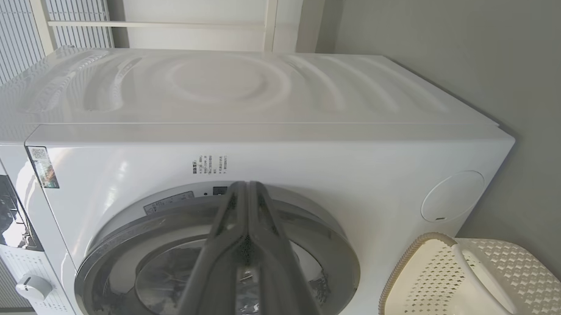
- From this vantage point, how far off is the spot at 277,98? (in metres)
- I'd estimate 0.532 metres.
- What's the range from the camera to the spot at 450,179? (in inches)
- Around 20.3 inches.
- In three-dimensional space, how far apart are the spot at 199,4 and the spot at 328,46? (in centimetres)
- Roughly 55.2 centimetres.
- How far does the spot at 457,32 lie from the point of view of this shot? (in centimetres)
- About 64.1 centimetres from the camera.
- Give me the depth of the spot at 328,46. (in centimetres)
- The camera is 119.9 centimetres from the spot at 328,46.
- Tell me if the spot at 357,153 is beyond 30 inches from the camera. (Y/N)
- N
